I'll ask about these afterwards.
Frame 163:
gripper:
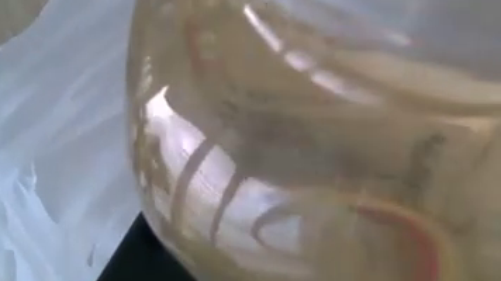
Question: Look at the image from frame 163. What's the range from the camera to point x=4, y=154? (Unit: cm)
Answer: 23.7 cm

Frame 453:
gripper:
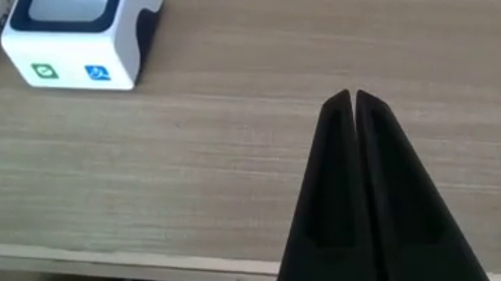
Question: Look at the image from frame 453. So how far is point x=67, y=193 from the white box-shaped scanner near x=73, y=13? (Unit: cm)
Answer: 15.5 cm

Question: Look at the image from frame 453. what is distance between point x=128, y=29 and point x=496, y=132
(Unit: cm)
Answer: 33.7 cm

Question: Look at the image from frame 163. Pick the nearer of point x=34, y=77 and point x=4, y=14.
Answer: Point x=34, y=77

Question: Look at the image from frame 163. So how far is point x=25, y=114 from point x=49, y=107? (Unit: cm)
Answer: 1.1 cm

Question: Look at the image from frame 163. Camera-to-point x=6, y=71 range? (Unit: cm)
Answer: 23.6 cm

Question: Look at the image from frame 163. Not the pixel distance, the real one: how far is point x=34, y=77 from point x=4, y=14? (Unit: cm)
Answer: 25.9 cm

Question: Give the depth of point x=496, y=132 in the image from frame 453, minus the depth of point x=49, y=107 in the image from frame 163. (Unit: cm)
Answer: 14.1 cm

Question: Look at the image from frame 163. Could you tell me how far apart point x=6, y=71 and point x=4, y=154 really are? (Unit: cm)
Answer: 4.1 cm

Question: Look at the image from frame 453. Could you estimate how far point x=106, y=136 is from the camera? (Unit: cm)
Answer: 42.7 cm

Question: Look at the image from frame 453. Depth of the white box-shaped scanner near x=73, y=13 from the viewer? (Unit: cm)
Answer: 42.0 cm

